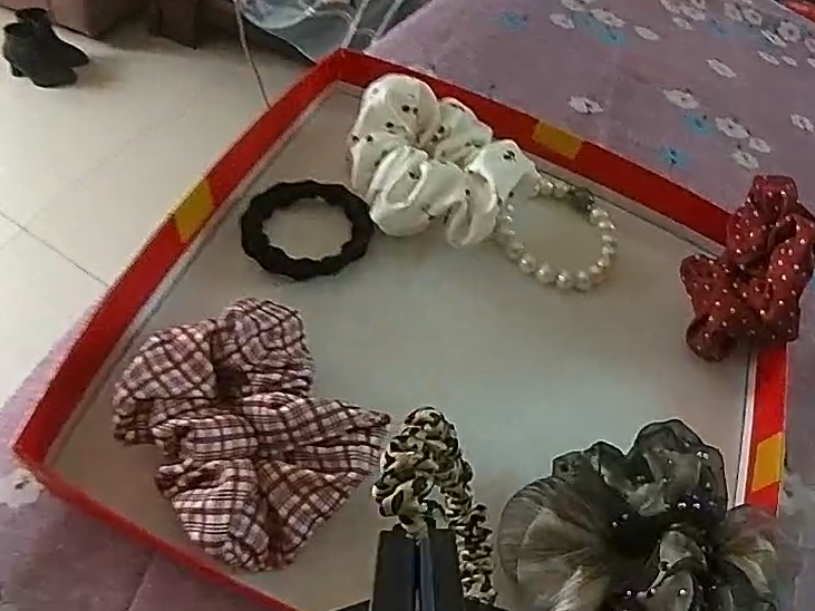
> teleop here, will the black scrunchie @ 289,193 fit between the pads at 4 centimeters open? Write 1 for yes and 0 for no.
0
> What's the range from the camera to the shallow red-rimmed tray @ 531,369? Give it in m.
0.283 meters
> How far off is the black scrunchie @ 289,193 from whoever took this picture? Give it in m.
0.298 meters
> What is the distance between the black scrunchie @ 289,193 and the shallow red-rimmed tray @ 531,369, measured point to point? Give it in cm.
13.2 centimeters
